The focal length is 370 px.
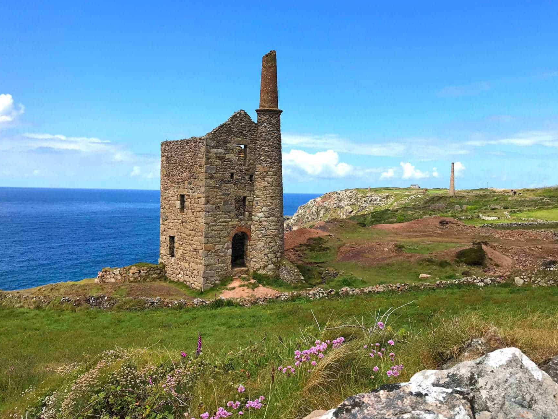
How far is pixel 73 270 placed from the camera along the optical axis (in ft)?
183

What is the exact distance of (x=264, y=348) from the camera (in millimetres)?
7614

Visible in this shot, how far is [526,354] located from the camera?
14.6 ft

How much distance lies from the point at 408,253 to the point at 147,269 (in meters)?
16.9

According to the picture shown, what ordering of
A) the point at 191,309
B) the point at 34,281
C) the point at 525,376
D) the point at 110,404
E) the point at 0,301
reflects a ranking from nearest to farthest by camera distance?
the point at 525,376 → the point at 110,404 → the point at 191,309 → the point at 0,301 → the point at 34,281

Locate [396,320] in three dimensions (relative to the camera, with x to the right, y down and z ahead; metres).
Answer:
(3.91, 3.69, 12.13)

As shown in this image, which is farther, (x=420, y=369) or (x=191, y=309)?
(x=191, y=309)

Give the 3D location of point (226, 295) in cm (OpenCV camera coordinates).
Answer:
(-284, 471, 2036)

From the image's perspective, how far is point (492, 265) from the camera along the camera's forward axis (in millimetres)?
20505

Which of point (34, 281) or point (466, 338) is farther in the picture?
point (34, 281)

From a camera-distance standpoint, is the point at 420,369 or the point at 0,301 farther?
the point at 0,301

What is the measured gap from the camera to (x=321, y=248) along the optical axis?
27.6 metres

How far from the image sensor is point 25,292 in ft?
75.8

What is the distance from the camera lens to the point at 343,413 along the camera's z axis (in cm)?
244

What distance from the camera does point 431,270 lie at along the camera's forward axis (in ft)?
69.0

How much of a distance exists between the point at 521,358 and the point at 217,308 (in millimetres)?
16802

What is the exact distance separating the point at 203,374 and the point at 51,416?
251 centimetres

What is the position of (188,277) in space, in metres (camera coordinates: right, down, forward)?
(-5.34, 4.09, 22.40)

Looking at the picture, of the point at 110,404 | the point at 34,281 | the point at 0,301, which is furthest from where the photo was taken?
the point at 34,281

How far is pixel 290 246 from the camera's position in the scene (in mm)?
28604

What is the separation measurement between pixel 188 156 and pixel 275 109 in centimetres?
597

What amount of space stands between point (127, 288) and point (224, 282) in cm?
537

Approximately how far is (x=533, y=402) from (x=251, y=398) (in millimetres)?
3583
